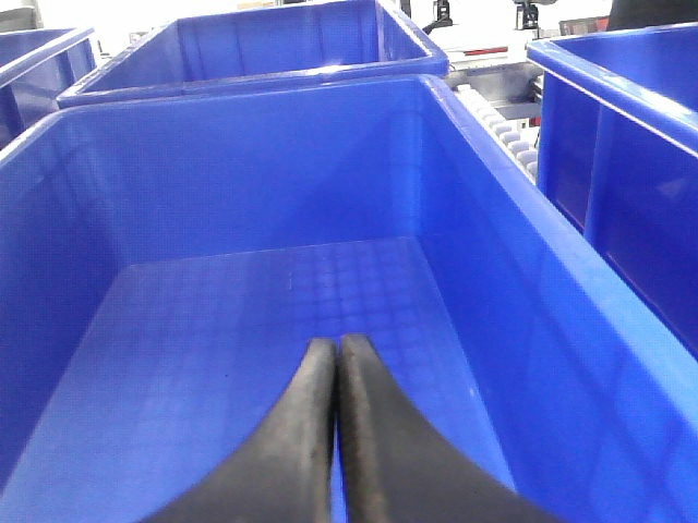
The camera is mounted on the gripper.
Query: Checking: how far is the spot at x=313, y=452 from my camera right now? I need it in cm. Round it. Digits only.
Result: 7
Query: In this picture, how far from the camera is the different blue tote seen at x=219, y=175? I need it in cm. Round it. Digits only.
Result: 49
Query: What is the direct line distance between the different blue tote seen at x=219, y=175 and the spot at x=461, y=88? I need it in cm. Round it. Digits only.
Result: 66
